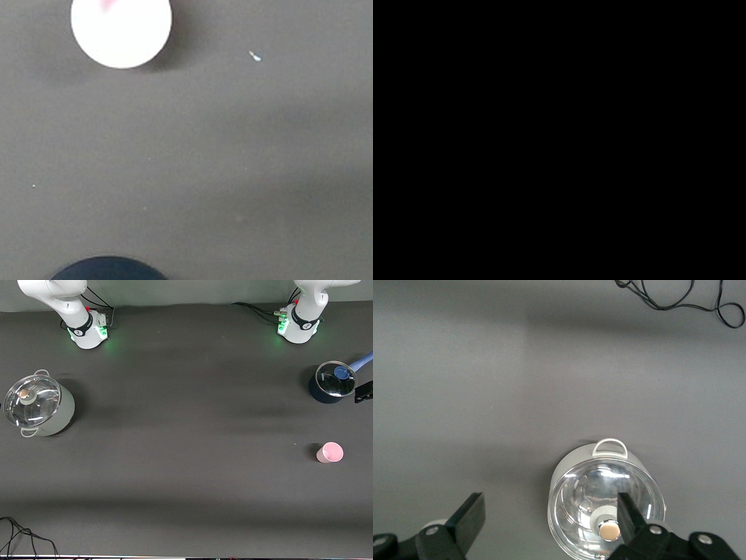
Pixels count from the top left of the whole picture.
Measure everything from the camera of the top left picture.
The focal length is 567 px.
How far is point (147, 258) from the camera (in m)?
0.573
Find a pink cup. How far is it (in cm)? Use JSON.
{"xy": [121, 16], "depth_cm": 50.2}
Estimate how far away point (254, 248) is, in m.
0.570
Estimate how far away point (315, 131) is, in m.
0.537
